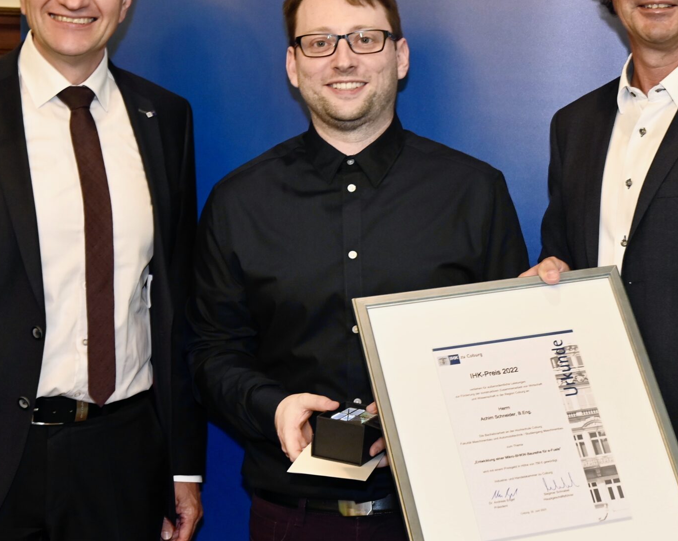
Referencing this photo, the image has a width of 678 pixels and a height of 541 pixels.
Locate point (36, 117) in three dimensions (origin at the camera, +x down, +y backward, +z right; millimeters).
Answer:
(-323, -2100, -637)

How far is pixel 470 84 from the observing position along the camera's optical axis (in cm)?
256

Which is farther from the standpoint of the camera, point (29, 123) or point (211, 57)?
point (211, 57)

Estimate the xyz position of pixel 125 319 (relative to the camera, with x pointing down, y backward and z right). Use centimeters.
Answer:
(10, -210, -44)

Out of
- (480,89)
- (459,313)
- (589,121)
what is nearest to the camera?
(459,313)

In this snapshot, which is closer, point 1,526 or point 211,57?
point 1,526

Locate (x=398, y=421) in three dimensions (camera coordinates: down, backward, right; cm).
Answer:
(25, -171, 10)

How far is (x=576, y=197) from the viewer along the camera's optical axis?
209cm

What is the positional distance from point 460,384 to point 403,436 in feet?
0.45

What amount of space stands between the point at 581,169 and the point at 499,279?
1.04 ft

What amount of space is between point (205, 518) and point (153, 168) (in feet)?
3.34

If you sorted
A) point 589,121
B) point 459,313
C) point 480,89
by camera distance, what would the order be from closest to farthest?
point 459,313 < point 589,121 < point 480,89

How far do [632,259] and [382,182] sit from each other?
53 centimetres

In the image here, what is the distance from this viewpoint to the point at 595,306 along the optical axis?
1.82m

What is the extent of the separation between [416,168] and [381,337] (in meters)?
0.49

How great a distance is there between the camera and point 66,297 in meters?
2.04

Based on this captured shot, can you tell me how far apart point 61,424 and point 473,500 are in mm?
864

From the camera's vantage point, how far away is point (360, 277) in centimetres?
203

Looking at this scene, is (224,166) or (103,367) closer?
(103,367)

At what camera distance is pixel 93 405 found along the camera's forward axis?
2.08 metres

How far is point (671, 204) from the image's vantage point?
1.83m

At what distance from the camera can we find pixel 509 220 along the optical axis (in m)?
2.14

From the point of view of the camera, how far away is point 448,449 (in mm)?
1710
